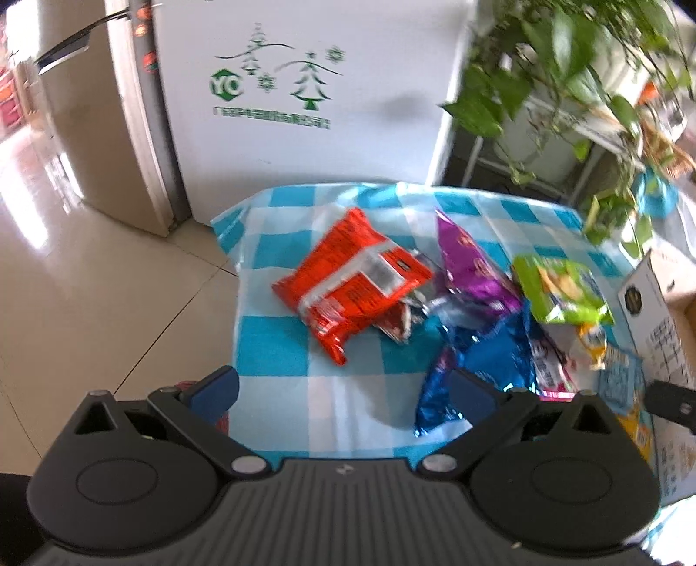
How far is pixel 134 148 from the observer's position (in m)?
0.507

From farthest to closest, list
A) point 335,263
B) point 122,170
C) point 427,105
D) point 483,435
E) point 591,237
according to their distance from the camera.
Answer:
point 122,170 > point 591,237 > point 427,105 > point 335,263 > point 483,435

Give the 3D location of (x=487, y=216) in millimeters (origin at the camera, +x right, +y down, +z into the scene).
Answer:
(194, -103, 400)

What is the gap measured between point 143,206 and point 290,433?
68.9cm

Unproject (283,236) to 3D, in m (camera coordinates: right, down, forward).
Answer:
(-0.063, -0.059, 0.332)

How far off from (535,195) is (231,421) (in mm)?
718

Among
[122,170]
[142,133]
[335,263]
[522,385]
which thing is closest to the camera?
[522,385]

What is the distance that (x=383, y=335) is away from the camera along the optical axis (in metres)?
0.257

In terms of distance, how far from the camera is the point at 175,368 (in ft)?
1.733

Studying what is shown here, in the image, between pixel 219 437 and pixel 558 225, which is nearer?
pixel 219 437

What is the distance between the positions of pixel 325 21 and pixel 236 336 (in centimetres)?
37.6

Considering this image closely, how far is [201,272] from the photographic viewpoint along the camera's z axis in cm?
66.4

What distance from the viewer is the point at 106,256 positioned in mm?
679

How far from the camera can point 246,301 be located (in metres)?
0.273

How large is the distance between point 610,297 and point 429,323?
27.5cm

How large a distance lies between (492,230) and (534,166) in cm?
35.4

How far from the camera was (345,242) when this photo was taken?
254 mm

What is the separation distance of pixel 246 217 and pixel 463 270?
27.0 centimetres

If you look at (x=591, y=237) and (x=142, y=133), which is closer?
(x=591, y=237)

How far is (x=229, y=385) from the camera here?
12.4cm

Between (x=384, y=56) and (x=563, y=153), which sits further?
(x=563, y=153)

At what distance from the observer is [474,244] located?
0.259 m

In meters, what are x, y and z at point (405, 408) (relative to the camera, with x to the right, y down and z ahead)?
(0.044, 0.083, 0.220)
